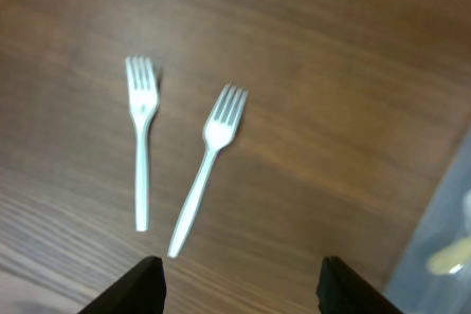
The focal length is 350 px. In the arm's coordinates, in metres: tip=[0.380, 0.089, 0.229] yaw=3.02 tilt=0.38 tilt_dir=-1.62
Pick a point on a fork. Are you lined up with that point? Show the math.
Fork: at (220, 128)
Where the gripper would land: (252, 167)
Error right in the picture ≈ -0.030 m
Error up in the picture ≈ 0.038 m
Picture right, in the arm's axes = (cos(yaw), sin(yaw)) = (cos(3.02), sin(3.02)) = (-0.993, 0.121)
Picture up, in the arm's axes = (-sin(yaw), cos(yaw)) = (-0.121, -0.993)
Move = error right × picture right + error up × picture up = -0.030 × (-0.993, 0.121) + 0.038 × (-0.121, -0.993) = (0.025, -0.041) m
New position = tip + move = (0.380, 0.089) + (0.025, -0.041) = (0.405, 0.048) m
Distance to move = √(0.025² + (-0.041)²) = 0.048 m
Lined up (within 0.02 m)? 0.048 ≥ 0.02, so no
